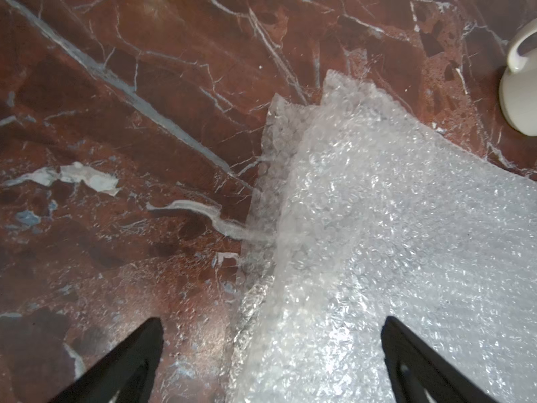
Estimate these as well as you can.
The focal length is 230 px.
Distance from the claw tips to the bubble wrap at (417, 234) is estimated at 17.1cm.
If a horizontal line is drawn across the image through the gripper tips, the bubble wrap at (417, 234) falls above it.
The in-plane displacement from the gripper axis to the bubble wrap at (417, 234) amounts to 13.1cm to the right and 2.9cm down.
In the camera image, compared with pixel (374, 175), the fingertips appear lower.
